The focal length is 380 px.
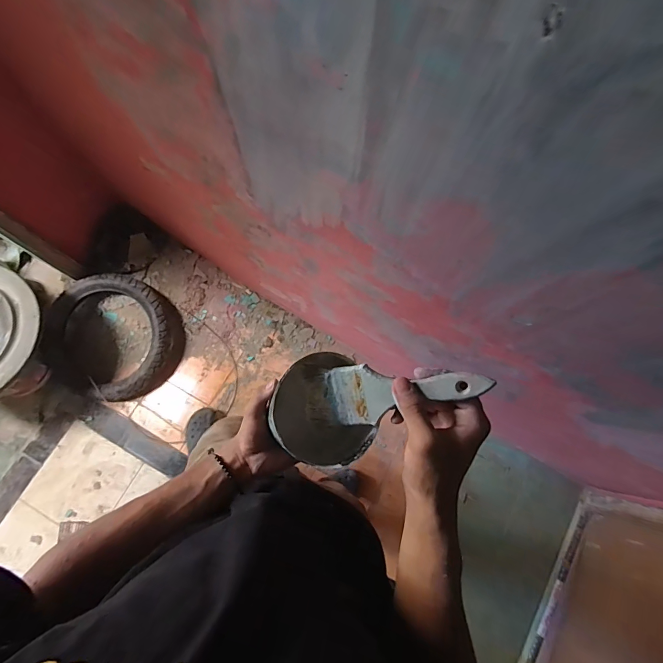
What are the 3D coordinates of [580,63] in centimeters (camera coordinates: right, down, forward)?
(21.6, -23.3, 33.1)

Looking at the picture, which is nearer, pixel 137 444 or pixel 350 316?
pixel 350 316

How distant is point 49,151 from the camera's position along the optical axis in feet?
4.269

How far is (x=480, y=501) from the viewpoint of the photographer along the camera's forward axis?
1595mm

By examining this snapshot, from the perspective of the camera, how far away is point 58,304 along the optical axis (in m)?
1.596

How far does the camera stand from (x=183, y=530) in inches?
17.23

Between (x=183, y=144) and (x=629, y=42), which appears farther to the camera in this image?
(x=183, y=144)

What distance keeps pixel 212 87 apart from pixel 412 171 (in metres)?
0.373

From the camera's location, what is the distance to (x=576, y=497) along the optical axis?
1.566 meters

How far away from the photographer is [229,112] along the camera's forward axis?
2.168 feet

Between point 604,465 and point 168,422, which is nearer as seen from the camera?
point 604,465

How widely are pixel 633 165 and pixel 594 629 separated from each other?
1.600 m

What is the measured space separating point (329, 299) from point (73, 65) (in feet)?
3.402

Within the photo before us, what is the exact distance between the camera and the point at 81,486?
1.487m

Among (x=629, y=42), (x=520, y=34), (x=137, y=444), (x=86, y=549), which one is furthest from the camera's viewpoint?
(x=137, y=444)

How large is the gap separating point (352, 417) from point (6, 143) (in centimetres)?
152.0

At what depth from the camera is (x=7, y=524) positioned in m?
1.447

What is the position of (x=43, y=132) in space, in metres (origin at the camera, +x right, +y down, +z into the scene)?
(-0.953, -0.658, 1.259)

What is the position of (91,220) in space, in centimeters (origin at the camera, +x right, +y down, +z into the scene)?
(-93.6, -43.3, 148.5)

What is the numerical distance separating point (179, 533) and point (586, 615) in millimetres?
1601

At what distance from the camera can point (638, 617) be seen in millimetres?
1174

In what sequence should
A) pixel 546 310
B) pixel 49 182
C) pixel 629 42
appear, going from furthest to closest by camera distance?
pixel 49 182
pixel 546 310
pixel 629 42

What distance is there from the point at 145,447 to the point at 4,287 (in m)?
0.764
